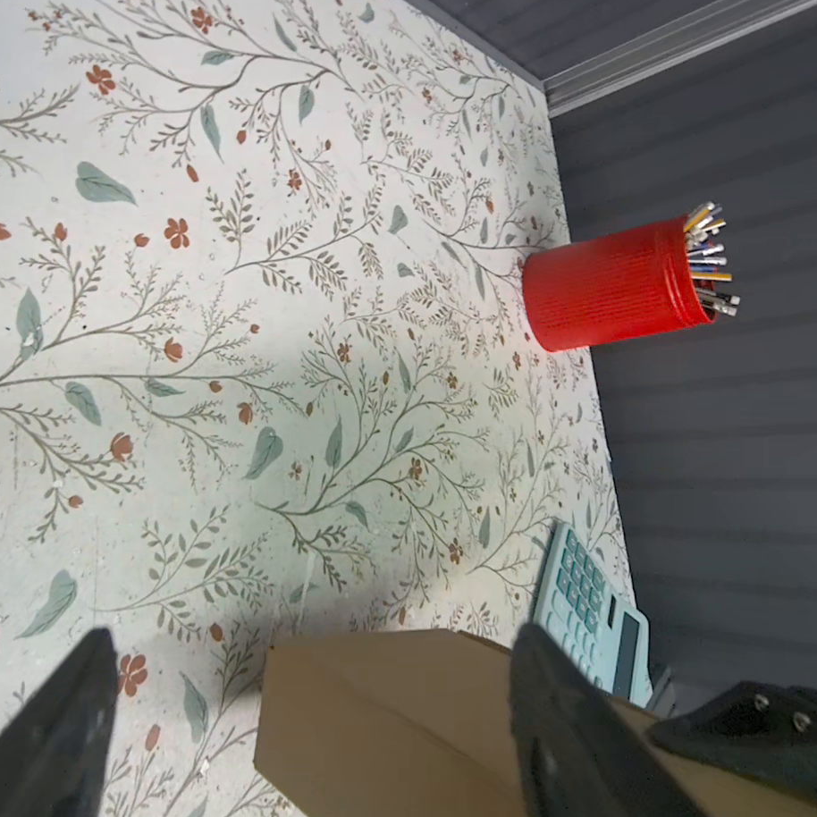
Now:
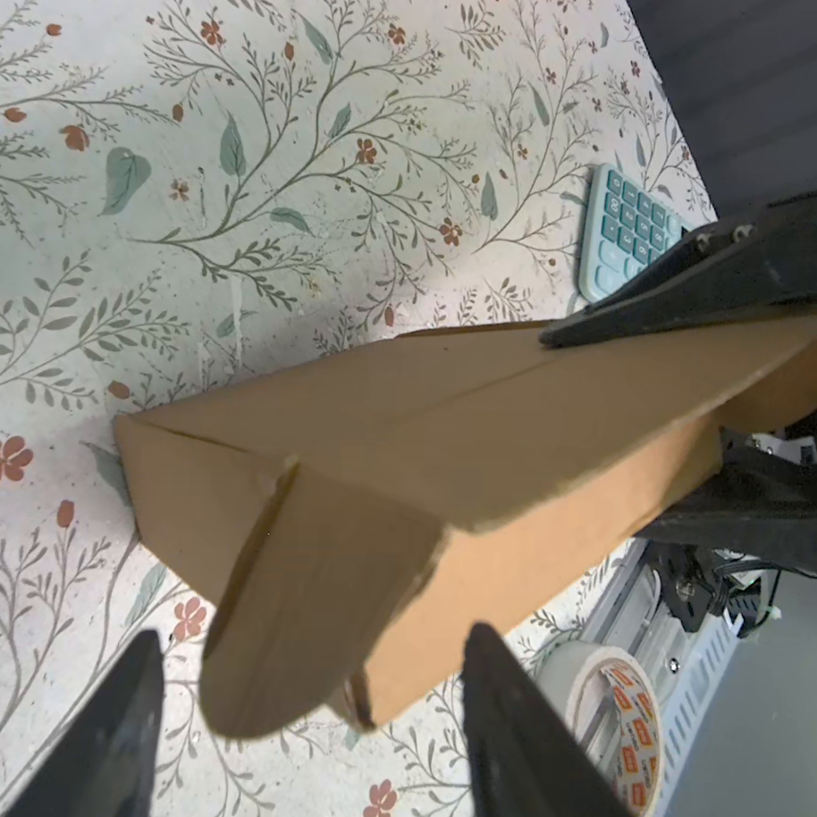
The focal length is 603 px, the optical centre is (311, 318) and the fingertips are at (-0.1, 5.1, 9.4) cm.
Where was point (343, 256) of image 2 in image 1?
[383, 554]
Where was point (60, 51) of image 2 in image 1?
[253, 345]
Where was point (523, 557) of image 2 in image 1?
out of view
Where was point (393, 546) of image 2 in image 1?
out of view
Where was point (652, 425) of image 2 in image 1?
out of view
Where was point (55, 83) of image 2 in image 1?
[245, 368]
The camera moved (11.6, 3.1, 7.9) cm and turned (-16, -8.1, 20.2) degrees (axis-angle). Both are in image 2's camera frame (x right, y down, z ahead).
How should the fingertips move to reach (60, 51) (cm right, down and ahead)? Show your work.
In image 1: (253, 345)
Lens distortion: small
With the camera's turn undone = (253, 345) rotated by (16, 8.1, -20.2) degrees = (320, 181)
Parallax in x = 320 − 60 = 260 px
Pixels from centre = 320 − 311 = 9 px
Depth = (focal length × move right − pixels from centre × move ahead) / parallax = (603 × 11.6 − 9 × 7.9) / 260 = (6994.8 − 71.1) / 260 = 6923.7 / 260 = 26.6 cm
Right of the camera ≈ -11.1 cm
Down from the camera ≈ -11.0 cm
Offset = (right, down, depth) − fingertips = (-11.1, -11.0, 26.6) − (-0.1, 5.1, 9.4) = (-11.0, -16.1, 17.2) cm
Would closing now pinch that exact spot? no
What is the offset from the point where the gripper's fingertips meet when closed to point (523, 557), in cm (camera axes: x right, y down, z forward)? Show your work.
In image 1: out of view, so can't triangulate
Depth ≈ 12.8 cm
Right of the camera ≈ 4.5 cm
Down from the camera ≈ 4.7 cm
Offset = (right, down, depth) − fingertips = (4.5, 4.7, 12.8) − (-0.1, 5.1, 9.4) = (4.6, -0.4, 3.4) cm
Would closing now pinch that exact spot? no
